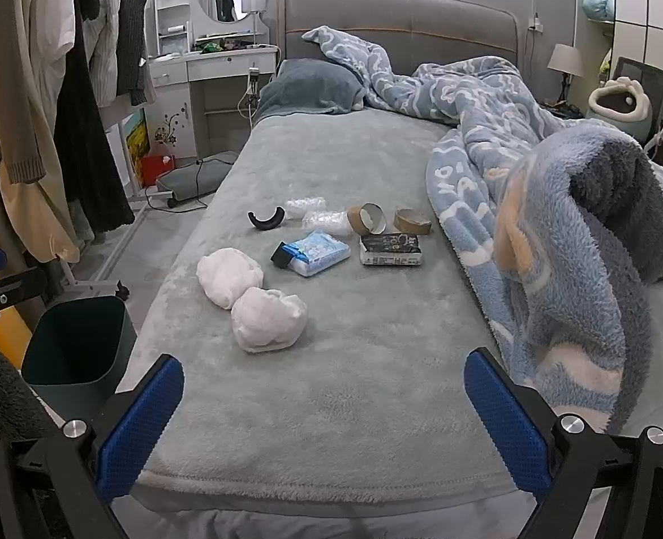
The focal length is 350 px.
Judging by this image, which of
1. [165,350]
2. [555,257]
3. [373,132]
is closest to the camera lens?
[555,257]

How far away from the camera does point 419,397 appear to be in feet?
0.888

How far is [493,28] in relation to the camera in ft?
5.278

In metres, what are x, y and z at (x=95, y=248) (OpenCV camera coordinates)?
(-0.971, -0.074, 1.198)

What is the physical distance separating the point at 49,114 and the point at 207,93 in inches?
55.91

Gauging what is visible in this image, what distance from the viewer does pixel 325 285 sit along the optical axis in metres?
0.390

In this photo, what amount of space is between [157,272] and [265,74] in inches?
46.51

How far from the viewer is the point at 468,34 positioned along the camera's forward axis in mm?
1621

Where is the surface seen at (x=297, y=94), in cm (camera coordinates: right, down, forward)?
(-12.3, -65.0, 117.7)

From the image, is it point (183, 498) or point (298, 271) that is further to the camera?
point (298, 271)

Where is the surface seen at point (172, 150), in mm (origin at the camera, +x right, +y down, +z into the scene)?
(-912, -674, 1771)

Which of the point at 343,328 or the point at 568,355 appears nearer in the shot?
the point at 568,355

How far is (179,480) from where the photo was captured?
20.9 centimetres

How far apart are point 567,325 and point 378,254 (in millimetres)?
249

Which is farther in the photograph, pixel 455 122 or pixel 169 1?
pixel 169 1

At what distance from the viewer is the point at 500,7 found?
63.01 inches

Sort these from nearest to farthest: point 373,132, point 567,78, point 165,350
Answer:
point 165,350 → point 373,132 → point 567,78

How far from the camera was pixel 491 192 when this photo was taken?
49.9 centimetres

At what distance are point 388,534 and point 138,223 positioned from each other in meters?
1.526

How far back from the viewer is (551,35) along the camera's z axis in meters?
1.684

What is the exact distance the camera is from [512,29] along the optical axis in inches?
63.42

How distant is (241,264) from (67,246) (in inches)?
25.90

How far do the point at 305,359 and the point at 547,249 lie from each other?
0.218 meters
